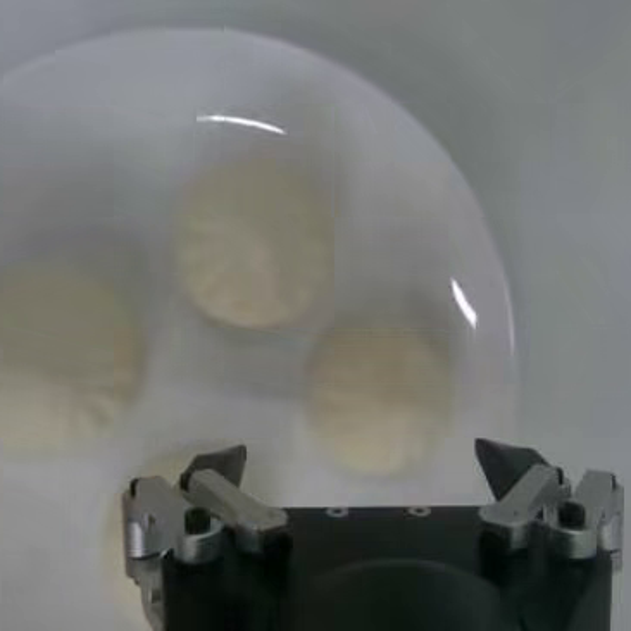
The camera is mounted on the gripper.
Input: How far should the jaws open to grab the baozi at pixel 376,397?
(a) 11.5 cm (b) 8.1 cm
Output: (b)
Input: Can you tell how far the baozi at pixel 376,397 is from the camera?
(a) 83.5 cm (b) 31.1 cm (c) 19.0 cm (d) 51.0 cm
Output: (b)
